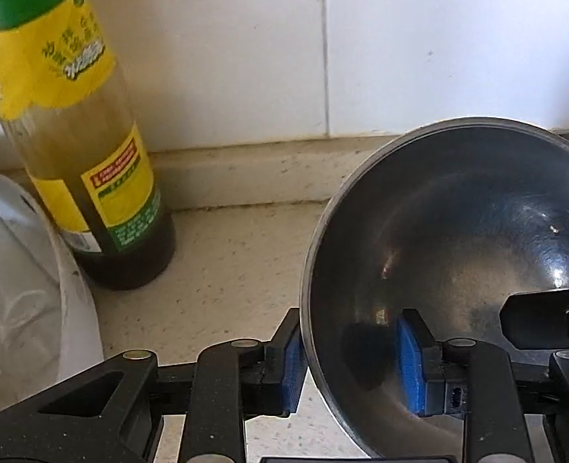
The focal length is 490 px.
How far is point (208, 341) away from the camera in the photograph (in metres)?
0.284

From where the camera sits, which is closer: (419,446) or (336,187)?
(419,446)

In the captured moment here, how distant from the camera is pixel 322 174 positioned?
0.328 metres

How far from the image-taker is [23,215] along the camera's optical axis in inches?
10.92

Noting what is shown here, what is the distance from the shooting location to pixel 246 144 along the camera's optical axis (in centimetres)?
32.9

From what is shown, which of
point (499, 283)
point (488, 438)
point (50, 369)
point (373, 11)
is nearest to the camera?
point (488, 438)

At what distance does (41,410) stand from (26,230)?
0.746 ft

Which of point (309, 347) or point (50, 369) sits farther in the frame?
point (50, 369)

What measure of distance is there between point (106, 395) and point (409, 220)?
108 mm

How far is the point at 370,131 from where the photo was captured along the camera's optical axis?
319 millimetres

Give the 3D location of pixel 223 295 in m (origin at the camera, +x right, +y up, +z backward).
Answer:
(-0.038, -0.039, -0.304)

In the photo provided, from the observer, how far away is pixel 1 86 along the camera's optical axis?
0.192 m

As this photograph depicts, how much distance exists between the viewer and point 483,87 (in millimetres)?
289

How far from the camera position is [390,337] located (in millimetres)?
153

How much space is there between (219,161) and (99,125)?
0.356ft

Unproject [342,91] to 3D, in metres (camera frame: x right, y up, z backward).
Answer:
(0.035, 0.086, -0.297)

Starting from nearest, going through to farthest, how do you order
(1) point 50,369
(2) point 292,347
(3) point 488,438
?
1. (3) point 488,438
2. (2) point 292,347
3. (1) point 50,369

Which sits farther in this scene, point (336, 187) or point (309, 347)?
point (336, 187)

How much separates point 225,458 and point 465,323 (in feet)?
0.376

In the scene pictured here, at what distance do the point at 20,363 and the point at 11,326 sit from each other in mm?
19

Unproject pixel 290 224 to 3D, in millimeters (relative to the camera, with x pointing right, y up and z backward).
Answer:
(4, 5, -336)

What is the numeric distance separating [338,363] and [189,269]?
19.8 cm

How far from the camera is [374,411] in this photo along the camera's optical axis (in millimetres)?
138
